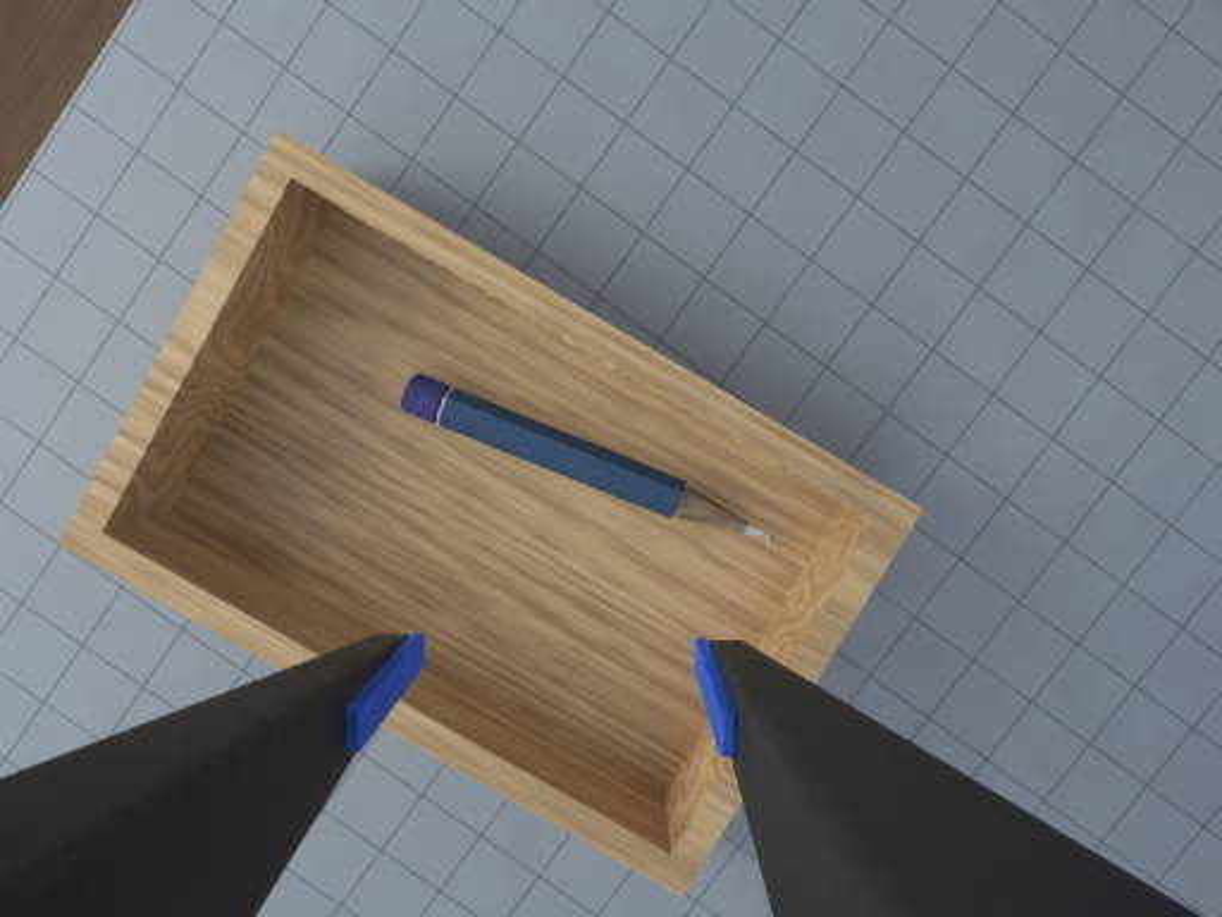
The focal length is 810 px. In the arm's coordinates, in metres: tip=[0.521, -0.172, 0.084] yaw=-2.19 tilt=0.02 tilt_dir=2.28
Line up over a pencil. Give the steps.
Pencil: pixel (564, 454)
Spot straight below the gripper: (578, 572)
Offset right in the image ≈ -0.003 m
Offset up in the image ≈ 0.032 m
Image right, in the arm's axes = (cos(yaw), sin(yaw)) = (cos(-2.19), sin(-2.19)) = (-0.580, -0.814)
Image up, in the arm's axes = (-sin(yaw), cos(yaw)) = (0.814, -0.580)
Move = offset right * image right + offset up * image up = -0.003 * (-0.580, -0.814) + 0.032 * (0.814, -0.580) = (0.028, -0.016) m
New position = tip + move = (0.521, -0.172) + (0.028, -0.016) = (0.549, -0.188) m
Length of the move = sqrt(0.028^2 + (-0.016)^2) = 0.032 m
Already lined up (within 0.02 m)? 0.032 >= 0.02, so no
